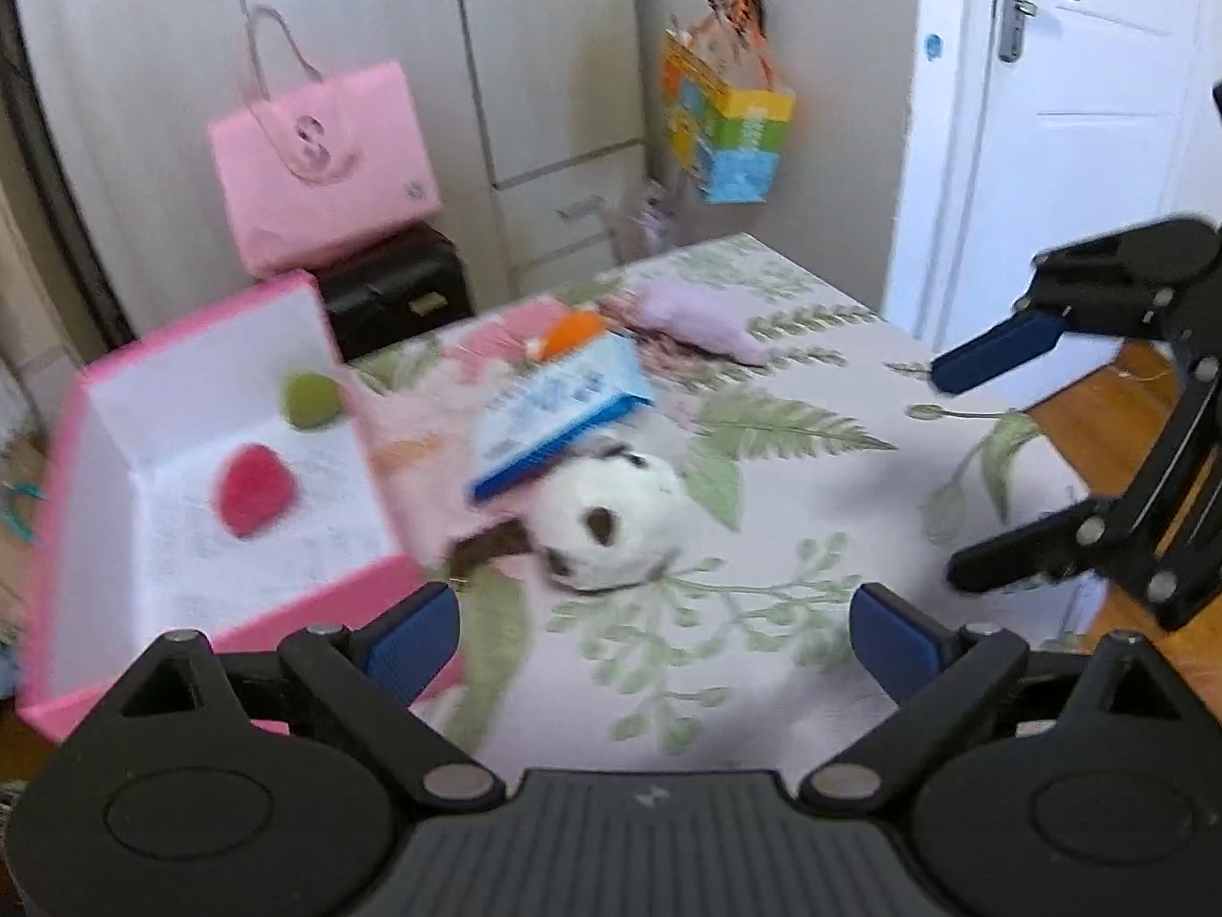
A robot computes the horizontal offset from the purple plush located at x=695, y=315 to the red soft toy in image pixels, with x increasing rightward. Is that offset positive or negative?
Negative.
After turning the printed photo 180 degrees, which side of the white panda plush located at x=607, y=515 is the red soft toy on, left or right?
Right.
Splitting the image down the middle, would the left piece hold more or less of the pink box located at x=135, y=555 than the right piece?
More.
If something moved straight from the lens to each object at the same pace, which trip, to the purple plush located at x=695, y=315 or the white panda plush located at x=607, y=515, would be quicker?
The white panda plush.
